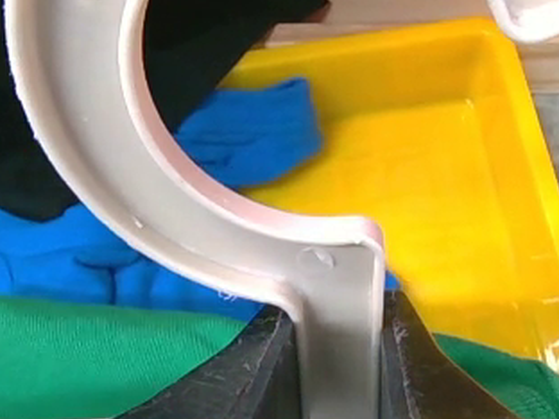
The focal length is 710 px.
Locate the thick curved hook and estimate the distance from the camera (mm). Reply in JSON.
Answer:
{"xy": [49, 9], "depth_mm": 99}

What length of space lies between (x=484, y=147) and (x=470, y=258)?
0.071m

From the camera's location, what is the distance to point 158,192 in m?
0.113

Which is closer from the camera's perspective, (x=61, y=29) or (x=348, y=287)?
(x=61, y=29)

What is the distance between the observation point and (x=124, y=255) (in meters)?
0.367

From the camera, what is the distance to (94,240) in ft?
1.189

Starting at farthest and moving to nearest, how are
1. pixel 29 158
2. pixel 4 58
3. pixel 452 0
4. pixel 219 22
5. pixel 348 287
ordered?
pixel 452 0 > pixel 219 22 > pixel 29 158 > pixel 4 58 > pixel 348 287

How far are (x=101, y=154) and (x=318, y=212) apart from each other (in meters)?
0.300

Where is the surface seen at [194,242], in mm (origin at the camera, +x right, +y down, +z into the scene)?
(-14, 5, 118)

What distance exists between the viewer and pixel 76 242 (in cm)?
36.1

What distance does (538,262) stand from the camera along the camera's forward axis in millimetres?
343

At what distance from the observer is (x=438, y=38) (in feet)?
1.235

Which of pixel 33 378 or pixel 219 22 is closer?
pixel 33 378

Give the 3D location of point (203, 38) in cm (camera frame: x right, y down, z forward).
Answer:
(-4.0, -9.1, 38.6)

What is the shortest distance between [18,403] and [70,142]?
23.1 cm

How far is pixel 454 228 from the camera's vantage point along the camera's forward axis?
39.1cm

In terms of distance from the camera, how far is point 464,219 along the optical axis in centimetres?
39.2

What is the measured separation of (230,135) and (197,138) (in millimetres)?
18
